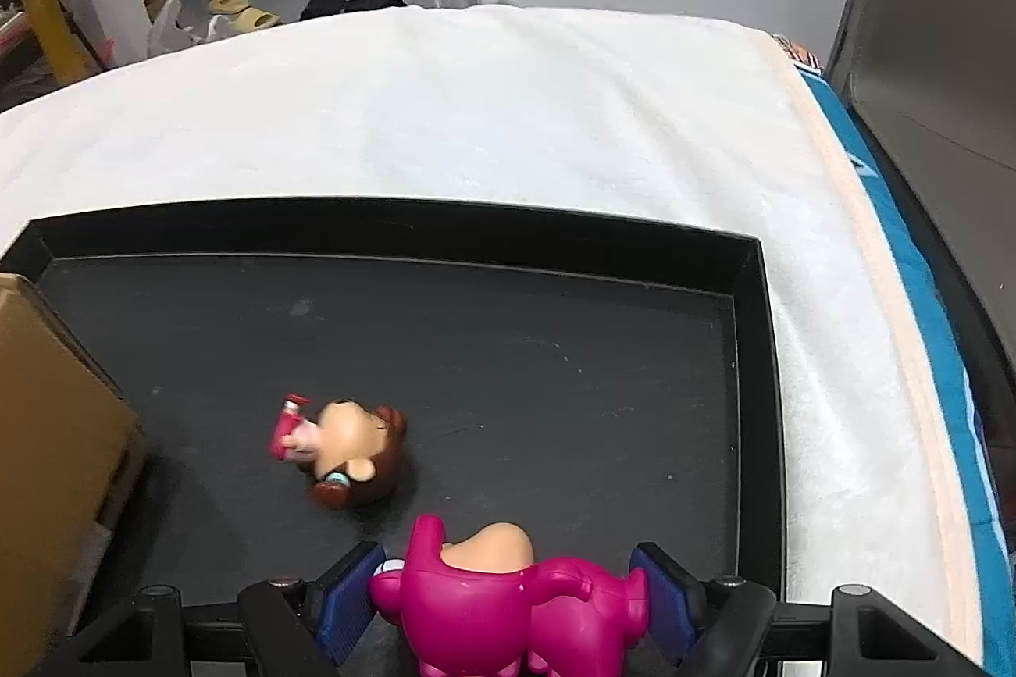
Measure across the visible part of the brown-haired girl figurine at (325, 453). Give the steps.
Real size ≈ 4.2 cm
Opposite edges: (271, 450), (404, 458)
Apparent size = √((404 - 271)² + (458 - 450)²) = 133 px
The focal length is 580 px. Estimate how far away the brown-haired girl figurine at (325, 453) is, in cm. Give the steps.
Depth = focal length · real size / apparent size = 580 · 4.2 / 133 = 18.3 cm
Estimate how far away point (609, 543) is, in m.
0.187
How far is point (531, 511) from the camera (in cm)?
19.3
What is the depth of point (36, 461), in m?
0.134
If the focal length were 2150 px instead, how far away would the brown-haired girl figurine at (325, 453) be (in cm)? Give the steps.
Depth = focal length · real size / apparent size = 2150 · 4.2 / 133 = 67.9 cm
